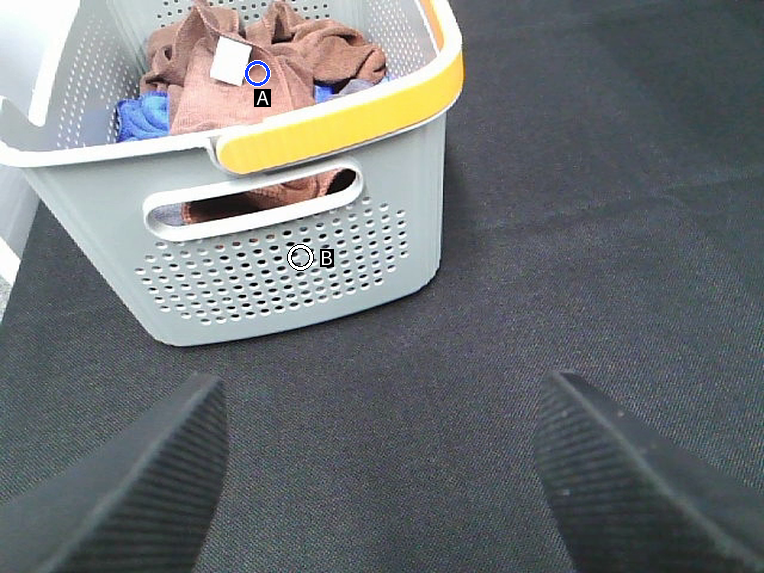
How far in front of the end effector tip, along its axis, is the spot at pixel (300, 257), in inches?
approximately 9.8in
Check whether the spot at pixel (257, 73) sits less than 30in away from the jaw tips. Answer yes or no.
yes
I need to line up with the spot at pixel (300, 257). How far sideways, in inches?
left: 1.9in
